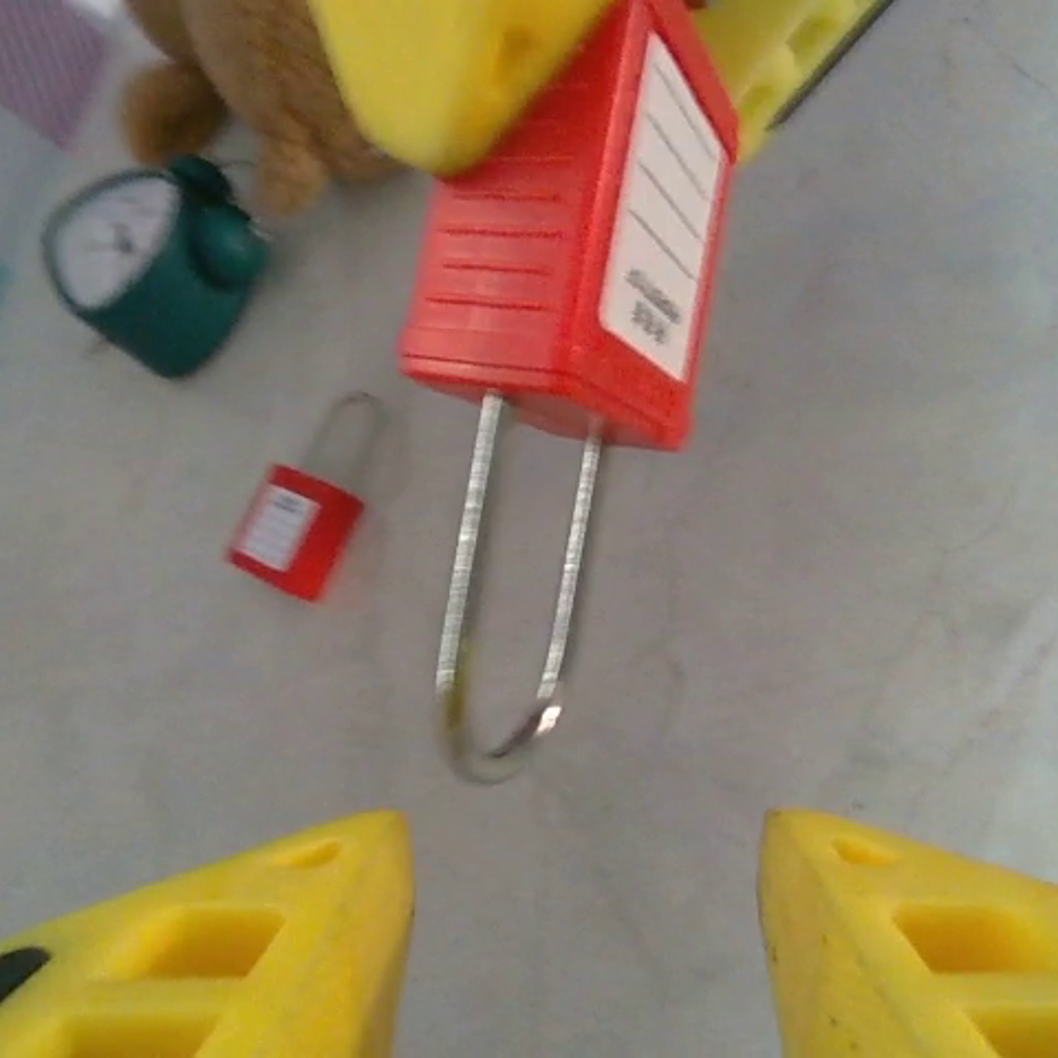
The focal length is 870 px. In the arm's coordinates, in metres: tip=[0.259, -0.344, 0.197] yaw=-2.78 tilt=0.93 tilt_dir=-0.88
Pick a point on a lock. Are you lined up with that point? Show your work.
Lock: pixel (305, 512)
Going straight down, the gripper lands at: (836, 882)
Error right in the picture ≈ -0.180 m
Error up in the picture ≈ 0.137 m
Picture right, in the arm's axes = (cos(yaw), sin(yaw)) = (cos(-2.78), sin(-2.78)) = (-0.935, -0.354)
Picture up, in the arm's axes = (-sin(yaw), cos(yaw)) = (0.354, -0.935)
Move = error right × picture right + error up × picture up = -0.180 × (-0.935, -0.354) + 0.137 × (0.354, -0.935) = (0.217, -0.064) m
New position = tip + move = (0.259, -0.344) + (0.217, -0.064) = (0.476, -0.408) m
Distance to move = √(0.217² + (-0.064)²) = 0.226 m
Lined up (within 0.02 m)? 0.226 ≥ 0.02, so no
